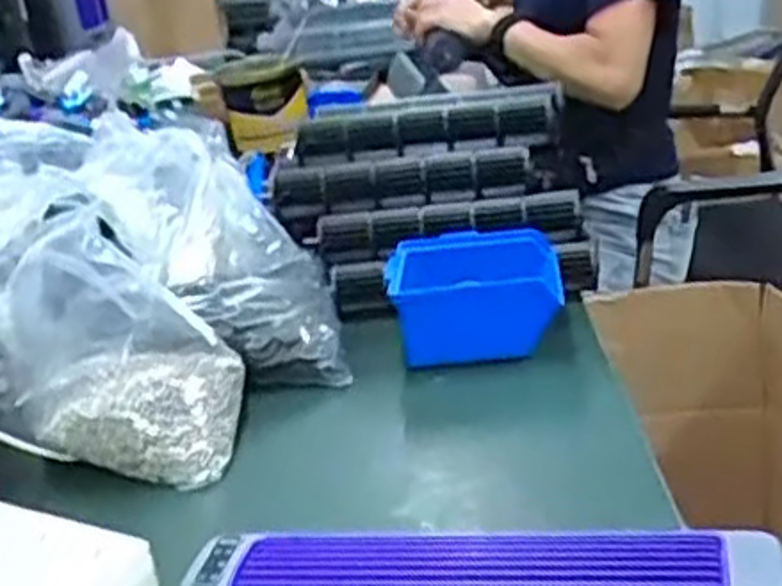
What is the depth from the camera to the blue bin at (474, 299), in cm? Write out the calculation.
Opposite edges: (386, 294), (564, 294)
Real size across the line of sight ≈ 14.3 cm
Apparent size = 564 - 386 = 178 px
Focal length ≈ 1060 px
Depth = focal length * real size / apparent size = 1060 * 14.3 / 178 = 85.2 cm
